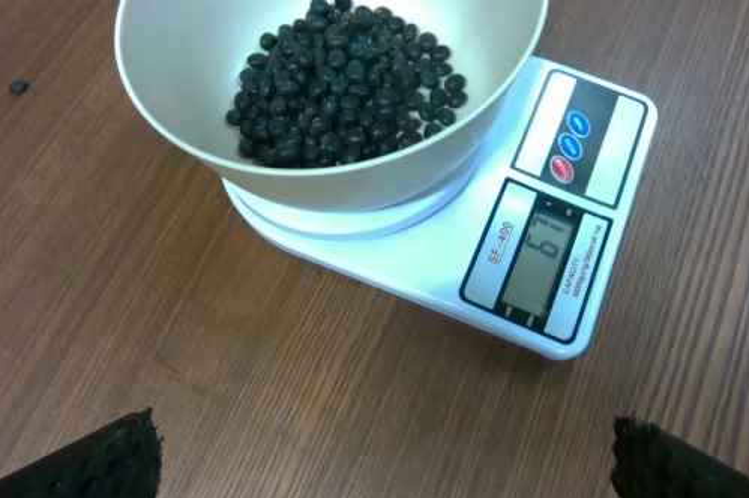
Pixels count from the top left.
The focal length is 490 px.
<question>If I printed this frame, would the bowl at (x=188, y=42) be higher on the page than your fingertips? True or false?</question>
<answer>true</answer>
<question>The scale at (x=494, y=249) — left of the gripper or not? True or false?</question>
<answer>false</answer>
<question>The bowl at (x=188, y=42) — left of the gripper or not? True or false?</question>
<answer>true</answer>
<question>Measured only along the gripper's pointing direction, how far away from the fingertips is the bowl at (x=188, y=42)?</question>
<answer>177 millimeters</answer>
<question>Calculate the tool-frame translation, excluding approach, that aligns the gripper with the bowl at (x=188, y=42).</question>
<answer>96 millimeters to the left; 69 millimeters up</answer>
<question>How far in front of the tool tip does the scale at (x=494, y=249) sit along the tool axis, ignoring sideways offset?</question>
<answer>141 millimeters</answer>
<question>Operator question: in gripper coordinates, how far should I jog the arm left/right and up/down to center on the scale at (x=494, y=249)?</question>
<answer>46 millimeters to the right; 20 millimeters down</answer>
